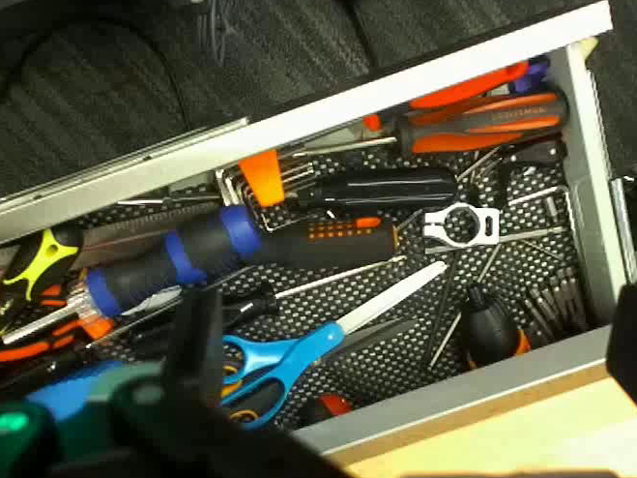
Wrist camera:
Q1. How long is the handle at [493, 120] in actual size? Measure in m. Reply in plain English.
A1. I'd guess 0.119m.

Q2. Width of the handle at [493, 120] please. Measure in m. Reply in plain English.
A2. About 0.035m.

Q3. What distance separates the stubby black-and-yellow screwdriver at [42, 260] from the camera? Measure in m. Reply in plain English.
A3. It's about 0.455m away.

